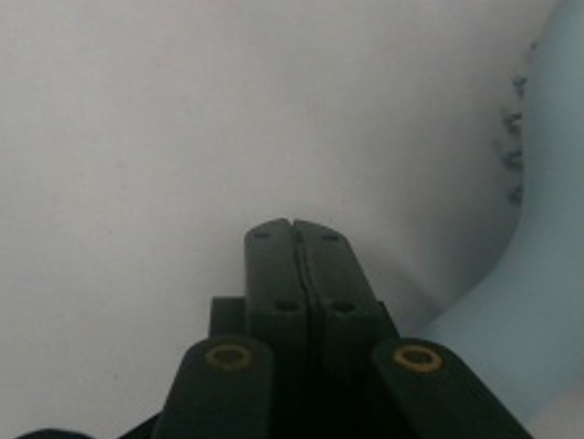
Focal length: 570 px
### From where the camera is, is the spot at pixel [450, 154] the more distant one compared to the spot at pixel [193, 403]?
yes

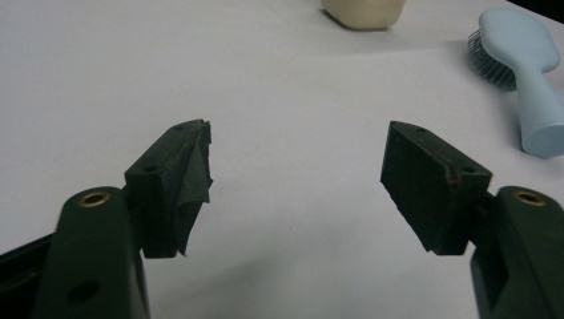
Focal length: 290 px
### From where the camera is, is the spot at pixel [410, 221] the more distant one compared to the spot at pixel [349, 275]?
no

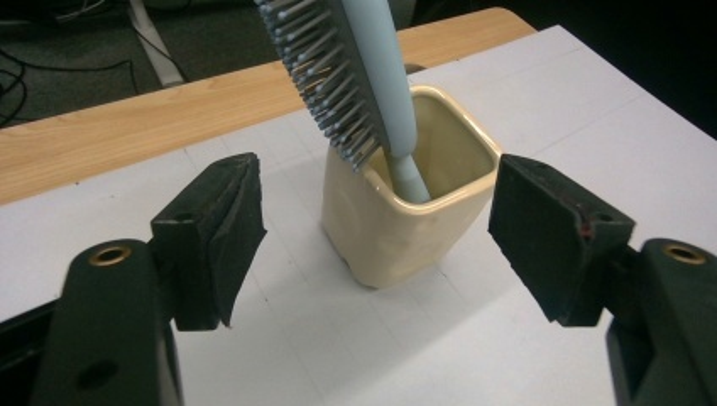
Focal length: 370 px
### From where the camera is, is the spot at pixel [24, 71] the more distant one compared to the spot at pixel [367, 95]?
yes

